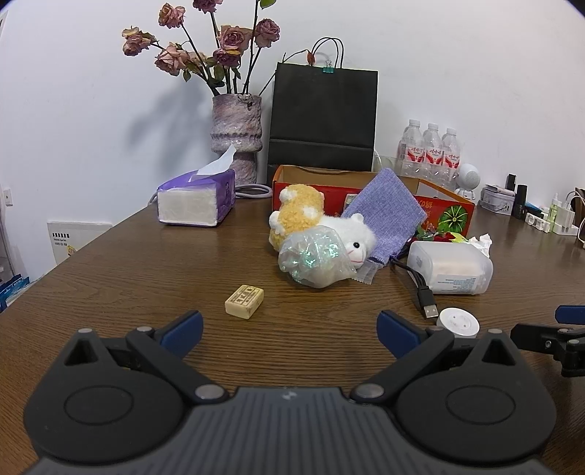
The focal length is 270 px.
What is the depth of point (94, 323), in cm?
18.3
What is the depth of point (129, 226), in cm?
39.8
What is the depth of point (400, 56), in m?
0.612
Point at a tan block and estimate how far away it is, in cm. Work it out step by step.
Location: (244, 301)
Edge pixels: (233, 292), (256, 310)
Apparent size = √((256 − 233)² + (310 − 292)²) = 29 px
Physical size ≈ 2.5 cm
Depth = focal length × physical size / apparent size = 270 × 2.5 / 29 = 23.3 cm
